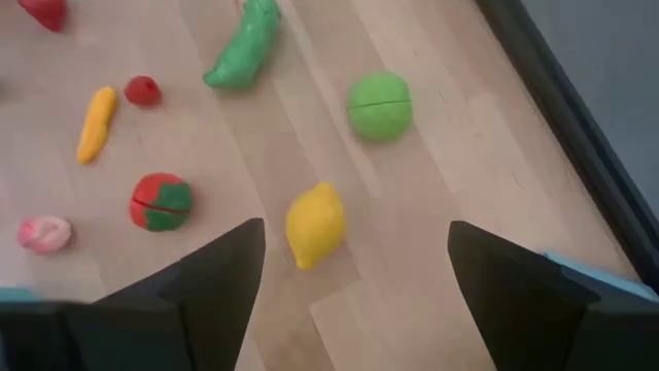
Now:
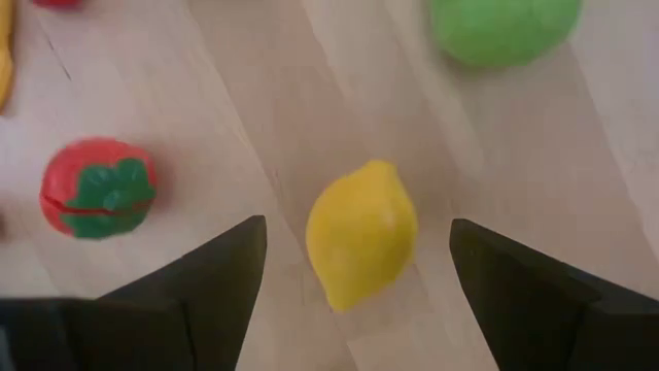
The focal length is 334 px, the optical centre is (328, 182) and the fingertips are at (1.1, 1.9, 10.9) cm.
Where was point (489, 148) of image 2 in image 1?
[385, 184]
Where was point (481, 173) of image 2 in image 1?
[381, 198]
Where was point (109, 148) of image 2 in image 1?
[172, 177]
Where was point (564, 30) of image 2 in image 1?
[408, 121]
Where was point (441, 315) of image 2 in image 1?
[365, 283]
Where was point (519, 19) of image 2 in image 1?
[386, 114]
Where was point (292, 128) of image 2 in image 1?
[278, 173]
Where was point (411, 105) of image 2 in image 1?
[343, 162]
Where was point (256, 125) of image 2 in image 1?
[257, 170]
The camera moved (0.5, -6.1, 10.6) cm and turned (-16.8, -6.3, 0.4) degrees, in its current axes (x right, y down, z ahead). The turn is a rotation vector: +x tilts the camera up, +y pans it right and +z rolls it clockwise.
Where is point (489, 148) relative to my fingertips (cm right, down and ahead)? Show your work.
Match in image 1: (385, 184)
Lens distortion: small
Corrected for the turn = (385, 184) rotated by (16.8, 6.3, -0.4) degrees = (427, 81)
Disparity in y = 81 - 148 = -67 px
Pixels from centre = 81 - 182 = -101 px
Depth = (focal length × move down - pixels from centre × move ahead) / disparity = (334 × (-6.1) - (-101) × 10.6) / (-67) = (-2037.4 - (-1070.6)) / (-67) = -966.8 / (-67) = 14.4 cm
Right of the camera = (x - centre x) × depth / focal length = (489 - 328) × 14.4 / 334 = 6.9 cm
Down from the camera = (y - centre y) × depth / focal length = (148 - 182) × 14.4 / 334 = -1.5 cm
From the fingertips = (right, down, depth) - fingertips = (6.9, -1.5, 14.4) - (1.1, 1.9, 10.9) = (5.8, -3.4, 3.5) cm
Between the fingers? no
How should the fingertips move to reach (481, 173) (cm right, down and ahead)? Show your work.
Match in image 1: (381, 198)
Lens distortion: small
Corrected for the turn = (381, 198) rotated by (16.8, 6.3, -0.4) degrees = (422, 97)
Disparity in y = 97 - 173 = -76 px
Pixels from centre = 97 - 182 = -85 px
Depth = (focal length × move down - pixels from centre × move ahead) / disparity = (334 × (-6.1) - (-85) × 10.6) / (-76) = (-2037.4 - (-901)) / (-76) = -1136.4 / (-76) = 15.0 cm
Right of the camera = (x - centre x) × depth / focal length = (481 - 328) × 15.0 / 334 = 6.9 cm
Down from the camera = (y - centre y) × depth / focal length = (173 - 182) × 15.0 / 334 = -0.4 cm
From the fingertips = (right, down, depth) - fingertips = (6.9, -0.4, 15.0) - (1.1, 1.9, 10.9) = (5.8, -2.3, 4.1) cm
Between the fingers? no
